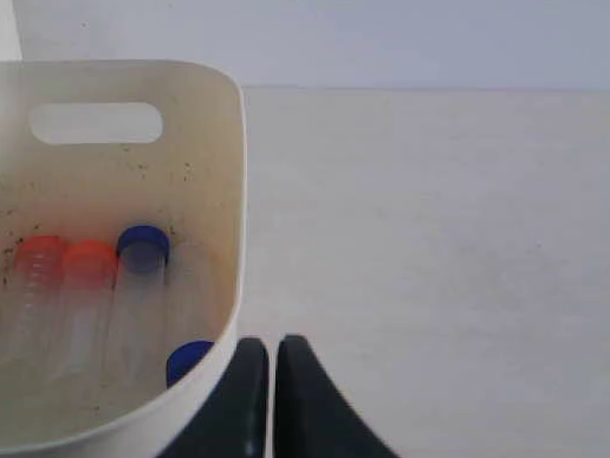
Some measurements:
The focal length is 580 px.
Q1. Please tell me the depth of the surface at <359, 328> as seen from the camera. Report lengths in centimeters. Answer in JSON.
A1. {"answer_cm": 37.1}

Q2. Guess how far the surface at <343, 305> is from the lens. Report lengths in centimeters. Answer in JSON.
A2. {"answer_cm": 38.5}

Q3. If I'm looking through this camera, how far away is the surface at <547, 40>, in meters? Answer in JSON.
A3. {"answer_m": 0.631}

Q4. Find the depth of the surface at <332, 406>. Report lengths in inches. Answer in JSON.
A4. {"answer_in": 3.5}

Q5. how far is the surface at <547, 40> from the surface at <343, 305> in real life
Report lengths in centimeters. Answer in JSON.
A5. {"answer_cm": 41.8}

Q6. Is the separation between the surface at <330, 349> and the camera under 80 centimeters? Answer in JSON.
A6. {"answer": true}

